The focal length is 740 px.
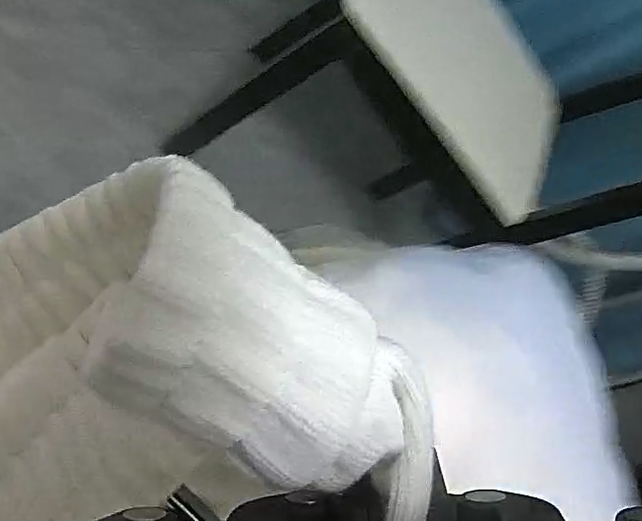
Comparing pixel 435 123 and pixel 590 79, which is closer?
pixel 435 123

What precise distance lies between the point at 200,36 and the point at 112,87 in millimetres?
252

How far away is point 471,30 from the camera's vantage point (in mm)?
1130

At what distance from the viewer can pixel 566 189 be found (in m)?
1.398

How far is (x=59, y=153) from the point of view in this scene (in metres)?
1.061

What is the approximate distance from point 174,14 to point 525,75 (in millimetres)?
651

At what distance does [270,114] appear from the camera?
4.616ft

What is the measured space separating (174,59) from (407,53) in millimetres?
506

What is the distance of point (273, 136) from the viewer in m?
1.398

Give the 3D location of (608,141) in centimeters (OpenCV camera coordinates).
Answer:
(55.0, -23.4, 133.5)

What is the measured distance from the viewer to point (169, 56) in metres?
1.274

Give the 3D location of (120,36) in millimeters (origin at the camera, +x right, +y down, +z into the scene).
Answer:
(-351, -387, 1210)

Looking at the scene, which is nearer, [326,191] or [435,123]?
[435,123]

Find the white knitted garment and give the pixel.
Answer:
(230,349)

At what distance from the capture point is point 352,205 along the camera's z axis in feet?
4.865

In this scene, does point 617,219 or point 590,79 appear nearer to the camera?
point 617,219

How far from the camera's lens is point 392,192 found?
155.9 cm

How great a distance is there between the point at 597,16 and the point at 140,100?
0.901 m
